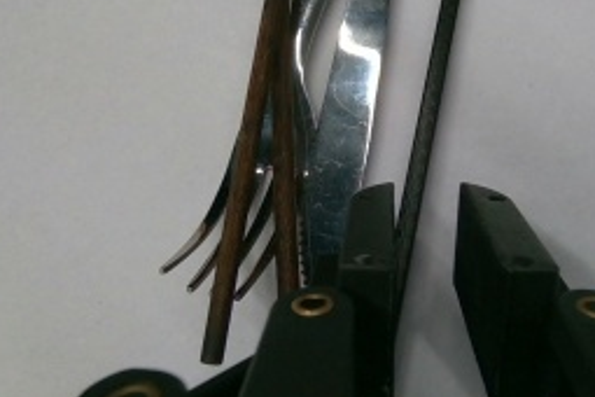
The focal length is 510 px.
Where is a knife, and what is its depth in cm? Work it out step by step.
Pixel: (339, 148)
Opposite edges: (328, 88), (374, 96)
Size in pixels = sqrt((374 - 328)**2 + (96 - 88)**2) = 47 px
Actual size ~ 1.3 cm
Depth = focal length * actual size / size in pixels = 510 * 1.3 / 47 = 14.1 cm
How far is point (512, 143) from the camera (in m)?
0.13
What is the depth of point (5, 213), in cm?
13.9
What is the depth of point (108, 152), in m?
0.14
